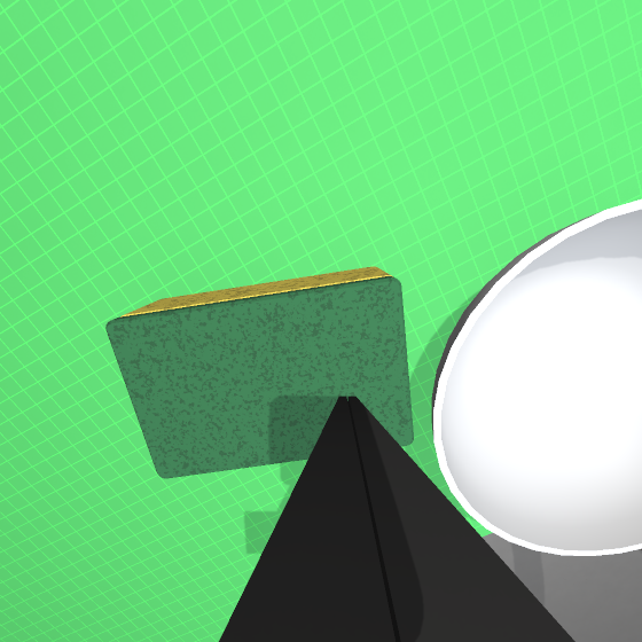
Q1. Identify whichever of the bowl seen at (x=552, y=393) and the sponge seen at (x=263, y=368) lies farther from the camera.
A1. the bowl

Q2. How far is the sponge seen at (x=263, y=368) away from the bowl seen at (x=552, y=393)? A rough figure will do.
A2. 15 cm

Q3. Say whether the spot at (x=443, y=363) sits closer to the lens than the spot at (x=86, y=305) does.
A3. yep

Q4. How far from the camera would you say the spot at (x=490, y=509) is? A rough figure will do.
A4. 14 cm

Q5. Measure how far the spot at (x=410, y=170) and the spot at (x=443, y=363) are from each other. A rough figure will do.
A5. 8 cm

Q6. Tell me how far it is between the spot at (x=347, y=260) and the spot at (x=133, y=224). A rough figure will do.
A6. 10 cm

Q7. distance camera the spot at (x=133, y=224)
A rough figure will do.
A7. 14 cm

